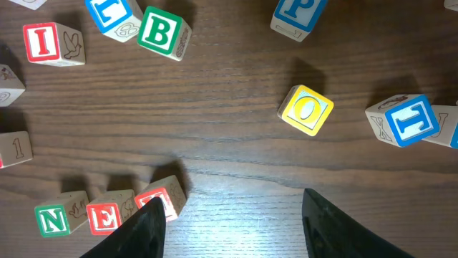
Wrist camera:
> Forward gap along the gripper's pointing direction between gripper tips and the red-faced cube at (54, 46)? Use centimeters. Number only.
12.5
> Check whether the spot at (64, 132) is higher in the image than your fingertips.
Yes.
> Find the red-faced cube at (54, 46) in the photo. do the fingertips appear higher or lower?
Lower.
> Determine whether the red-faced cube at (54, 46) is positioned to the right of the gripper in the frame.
No.
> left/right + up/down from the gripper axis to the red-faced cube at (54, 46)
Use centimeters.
14.0 left, 5.4 up
